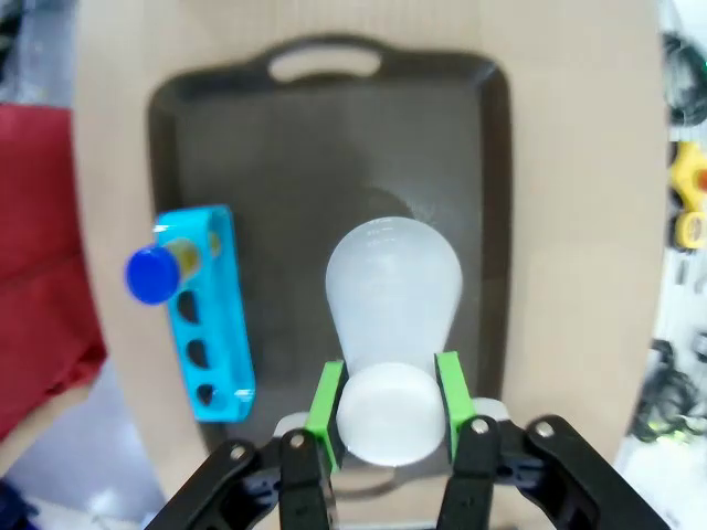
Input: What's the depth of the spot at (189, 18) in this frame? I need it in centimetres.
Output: In camera coordinates, the spot at (189, 18) has a depth of 27 centimetres.
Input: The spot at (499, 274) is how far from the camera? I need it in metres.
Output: The spot at (499, 274) has a depth from the camera of 0.32 metres.
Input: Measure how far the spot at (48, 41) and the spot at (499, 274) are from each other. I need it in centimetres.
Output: The estimated distance from the spot at (499, 274) to the spot at (48, 41) is 168 centimetres.
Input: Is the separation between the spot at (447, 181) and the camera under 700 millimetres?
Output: yep
